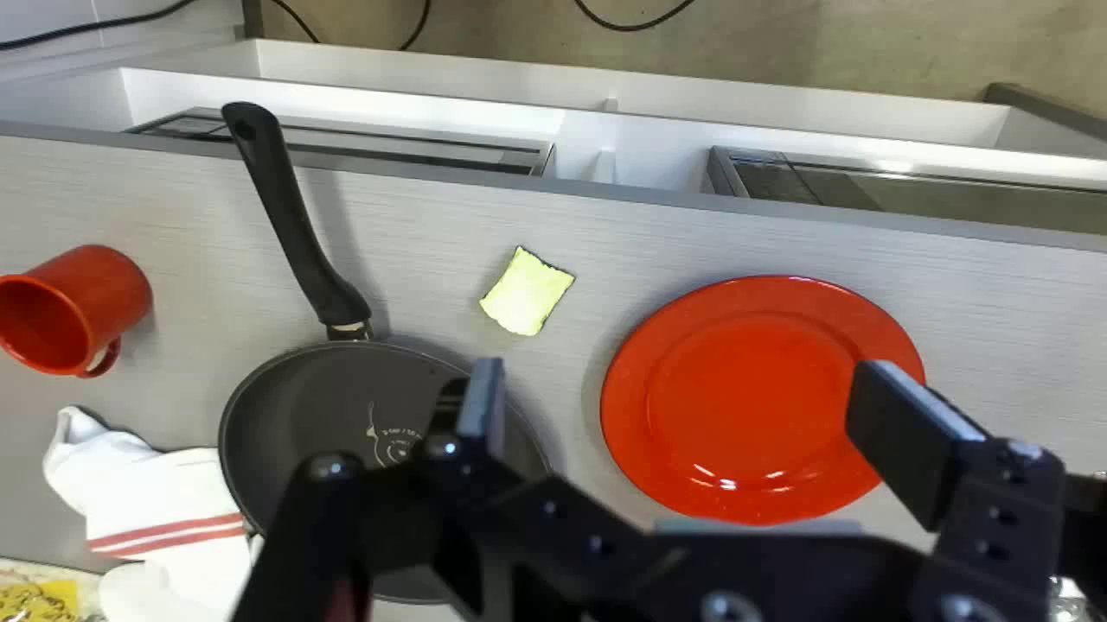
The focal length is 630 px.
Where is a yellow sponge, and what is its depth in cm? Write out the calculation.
Position in the image: (527, 292)
Edge pixels: (500, 276), (551, 311)
Apparent size = √((551 − 500)² + (311 − 276)²) = 62 px
Actual size ≈ 5.1 cm
Depth = focal length × actual size ÷ apparent size = 630 × 5.1 ÷ 62 = 51.8 cm
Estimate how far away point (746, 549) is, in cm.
9.4
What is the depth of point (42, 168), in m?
0.538
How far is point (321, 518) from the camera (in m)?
0.095
